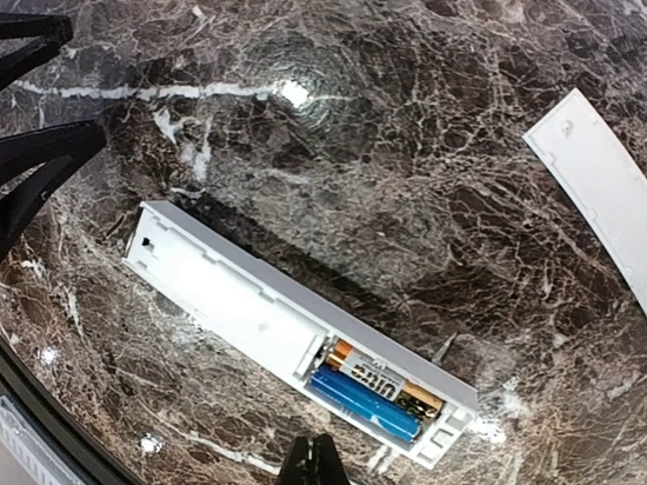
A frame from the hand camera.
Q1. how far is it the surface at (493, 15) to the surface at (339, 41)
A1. approximately 2.4 in

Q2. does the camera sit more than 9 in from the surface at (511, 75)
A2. nope

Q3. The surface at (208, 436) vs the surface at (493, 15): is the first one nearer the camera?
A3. nope

